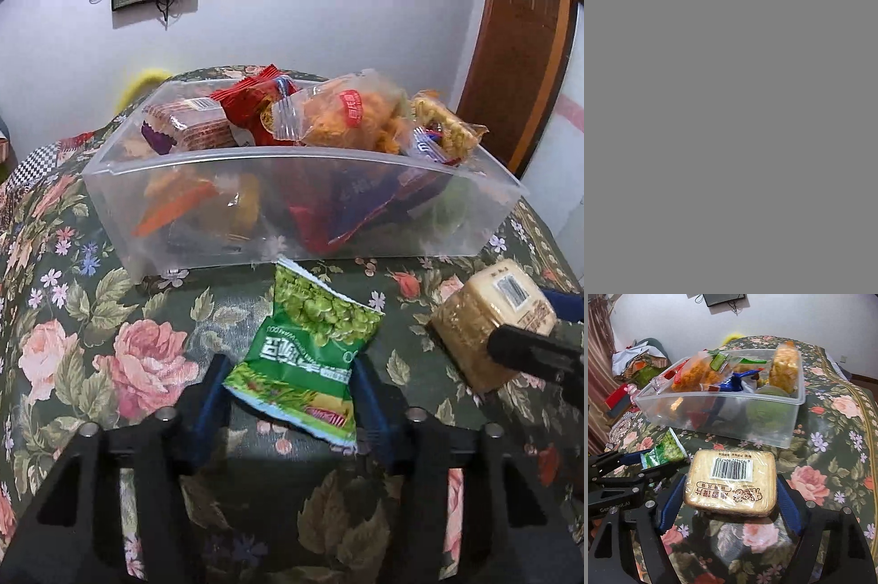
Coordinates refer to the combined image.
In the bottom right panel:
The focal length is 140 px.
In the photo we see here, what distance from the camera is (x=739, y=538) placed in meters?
0.102

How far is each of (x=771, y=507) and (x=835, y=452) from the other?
4.30 inches

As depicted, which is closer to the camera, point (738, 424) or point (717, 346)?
point (738, 424)

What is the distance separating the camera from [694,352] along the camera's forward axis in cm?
138.6

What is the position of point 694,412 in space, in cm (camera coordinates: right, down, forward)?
(-4.8, -3.3, 16.6)

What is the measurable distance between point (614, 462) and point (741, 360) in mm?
226

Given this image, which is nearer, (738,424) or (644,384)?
(738,424)

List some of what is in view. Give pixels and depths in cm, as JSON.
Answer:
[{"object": "yellow cracker pack", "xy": [730, 484], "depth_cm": 10.2}]

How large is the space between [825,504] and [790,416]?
0.308 ft

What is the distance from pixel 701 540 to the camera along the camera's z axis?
104 mm

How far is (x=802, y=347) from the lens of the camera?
448 millimetres

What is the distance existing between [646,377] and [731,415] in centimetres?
162.5

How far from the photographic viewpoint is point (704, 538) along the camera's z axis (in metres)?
0.105

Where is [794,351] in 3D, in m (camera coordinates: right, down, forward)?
(0.086, -0.122, 0.150)

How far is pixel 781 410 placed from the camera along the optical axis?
111 millimetres

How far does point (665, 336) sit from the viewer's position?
1.203m

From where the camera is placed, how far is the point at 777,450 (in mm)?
159

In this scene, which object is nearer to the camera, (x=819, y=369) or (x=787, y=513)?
(x=787, y=513)
